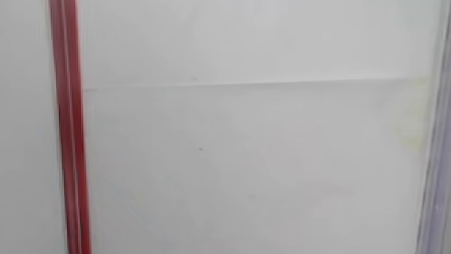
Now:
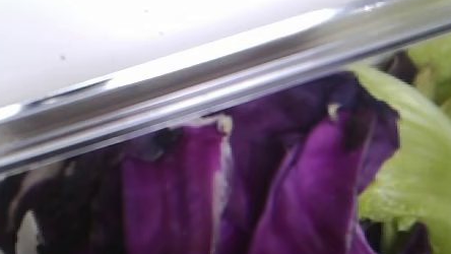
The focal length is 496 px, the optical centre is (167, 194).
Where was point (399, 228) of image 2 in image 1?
out of view
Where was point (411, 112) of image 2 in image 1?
out of view
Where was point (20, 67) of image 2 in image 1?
out of view
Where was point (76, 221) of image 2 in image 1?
out of view
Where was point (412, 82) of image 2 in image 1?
out of view
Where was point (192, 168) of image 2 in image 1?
out of view
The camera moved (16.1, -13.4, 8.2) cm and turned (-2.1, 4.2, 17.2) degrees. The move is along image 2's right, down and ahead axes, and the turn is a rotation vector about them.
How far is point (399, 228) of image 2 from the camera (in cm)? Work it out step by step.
Same point in image 1: out of view, so can't triangulate
Estimated depth ≈ 13.0 cm
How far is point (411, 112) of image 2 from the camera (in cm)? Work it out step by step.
Same point in image 1: out of view, so can't triangulate
Estimated depth ≈ 11.9 cm
